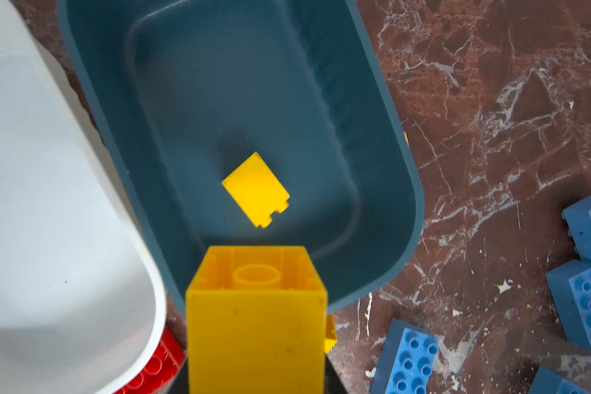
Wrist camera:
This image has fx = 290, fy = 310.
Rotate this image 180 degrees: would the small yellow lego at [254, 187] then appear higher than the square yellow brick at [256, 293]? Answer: No
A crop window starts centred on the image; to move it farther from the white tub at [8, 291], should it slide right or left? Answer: Right
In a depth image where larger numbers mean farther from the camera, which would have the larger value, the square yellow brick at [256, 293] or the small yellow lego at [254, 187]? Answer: The small yellow lego
